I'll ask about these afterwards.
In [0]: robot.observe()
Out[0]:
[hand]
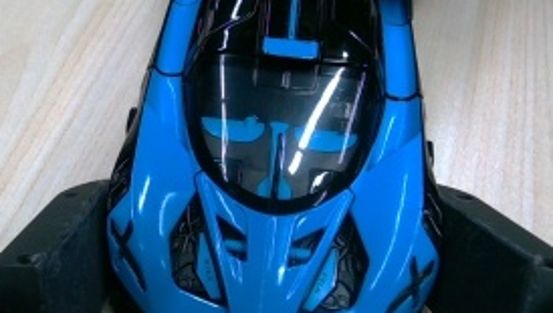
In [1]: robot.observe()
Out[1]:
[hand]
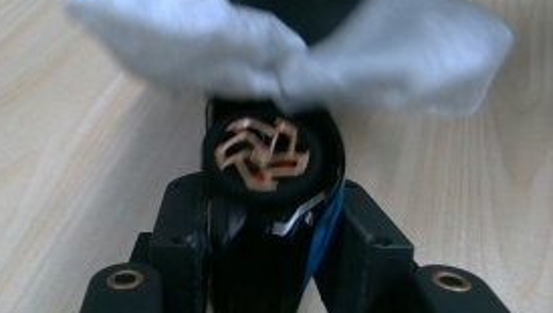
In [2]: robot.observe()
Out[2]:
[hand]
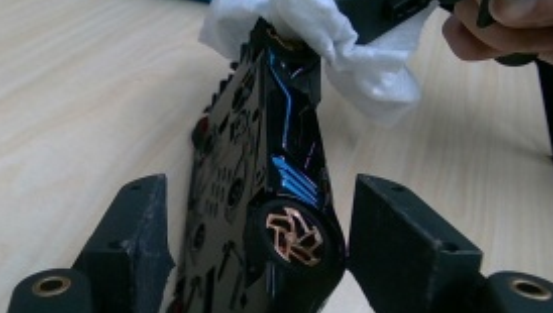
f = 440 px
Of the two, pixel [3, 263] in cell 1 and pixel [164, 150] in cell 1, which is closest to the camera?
pixel [3, 263] in cell 1

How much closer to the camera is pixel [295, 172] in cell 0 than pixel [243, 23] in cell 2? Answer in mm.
98 mm

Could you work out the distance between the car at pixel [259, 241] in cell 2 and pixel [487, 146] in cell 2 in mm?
around 280 mm

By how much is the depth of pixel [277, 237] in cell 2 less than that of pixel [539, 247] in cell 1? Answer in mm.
71 mm

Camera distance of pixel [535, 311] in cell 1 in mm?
around 137 mm

